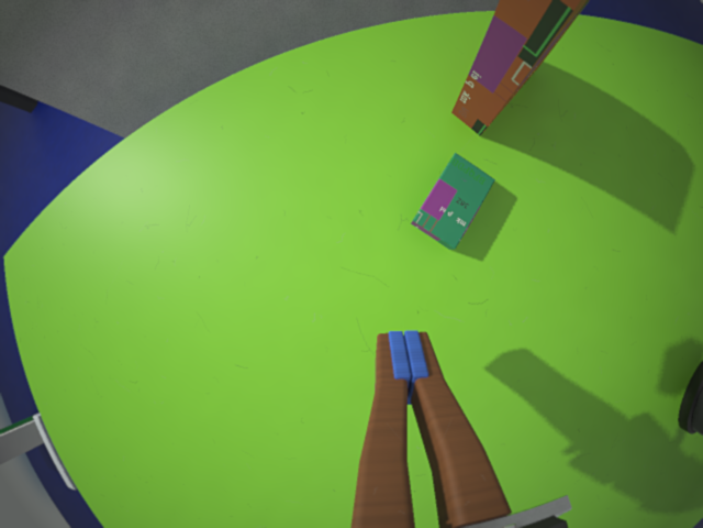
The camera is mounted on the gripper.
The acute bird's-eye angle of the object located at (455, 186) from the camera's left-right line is 57°.
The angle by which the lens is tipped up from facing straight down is 6°.
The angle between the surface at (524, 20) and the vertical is 0°.
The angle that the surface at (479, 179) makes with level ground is 0°.
